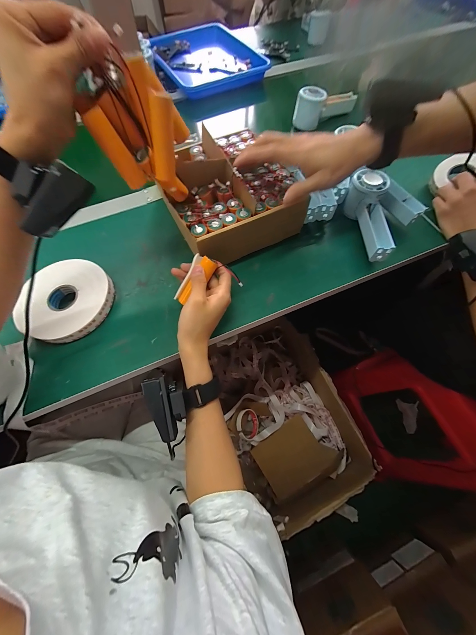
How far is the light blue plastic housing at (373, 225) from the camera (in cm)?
37.4
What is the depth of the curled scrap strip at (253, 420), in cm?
70.8
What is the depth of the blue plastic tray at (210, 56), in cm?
65.8
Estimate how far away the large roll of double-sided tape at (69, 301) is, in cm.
34.0
